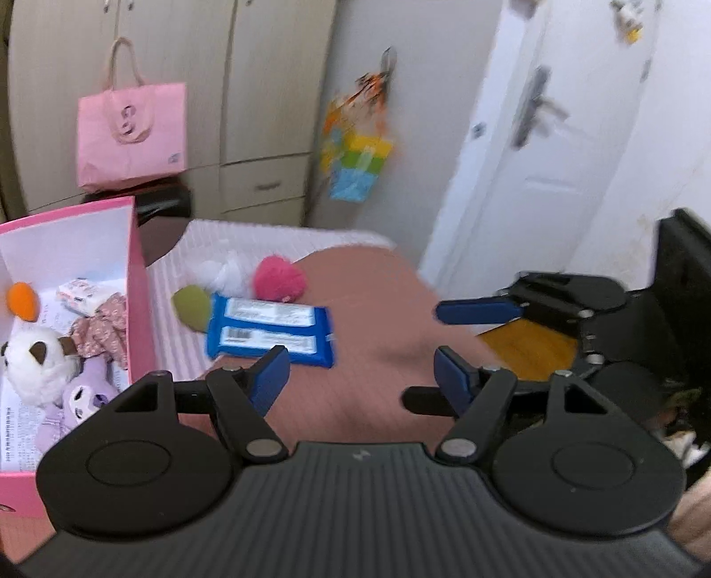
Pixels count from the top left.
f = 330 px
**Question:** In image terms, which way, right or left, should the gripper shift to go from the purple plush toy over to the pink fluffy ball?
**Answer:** right

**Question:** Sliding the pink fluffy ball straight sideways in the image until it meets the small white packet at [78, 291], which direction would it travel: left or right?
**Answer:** left

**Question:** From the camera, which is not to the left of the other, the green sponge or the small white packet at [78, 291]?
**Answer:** the green sponge

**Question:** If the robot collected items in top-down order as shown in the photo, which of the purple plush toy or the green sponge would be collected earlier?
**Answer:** the green sponge

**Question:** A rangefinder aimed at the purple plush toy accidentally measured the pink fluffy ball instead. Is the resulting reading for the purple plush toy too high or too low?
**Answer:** too high

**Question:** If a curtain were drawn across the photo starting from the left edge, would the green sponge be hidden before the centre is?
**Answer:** yes

